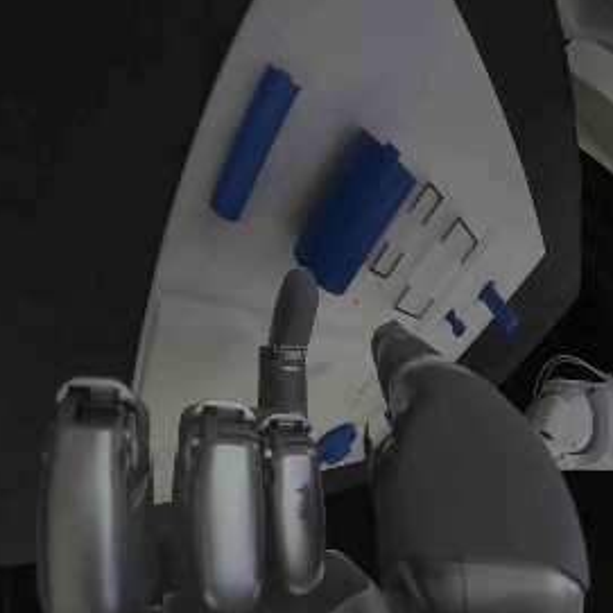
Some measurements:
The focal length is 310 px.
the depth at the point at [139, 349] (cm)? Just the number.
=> 14.8
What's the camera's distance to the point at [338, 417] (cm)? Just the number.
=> 31.9
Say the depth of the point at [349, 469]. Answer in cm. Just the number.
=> 47.1
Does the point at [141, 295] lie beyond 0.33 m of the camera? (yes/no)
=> no
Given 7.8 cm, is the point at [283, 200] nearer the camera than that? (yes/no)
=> no
